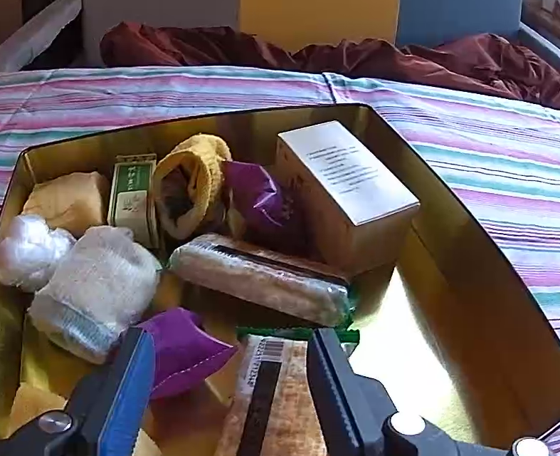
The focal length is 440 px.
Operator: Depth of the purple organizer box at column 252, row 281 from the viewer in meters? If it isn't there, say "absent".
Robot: absent
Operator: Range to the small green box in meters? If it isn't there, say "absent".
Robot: 0.270 m
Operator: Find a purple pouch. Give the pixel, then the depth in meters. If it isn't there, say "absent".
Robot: column 186, row 355, 0.184 m
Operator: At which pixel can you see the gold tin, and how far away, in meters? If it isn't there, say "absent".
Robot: column 510, row 345, 0.225 m
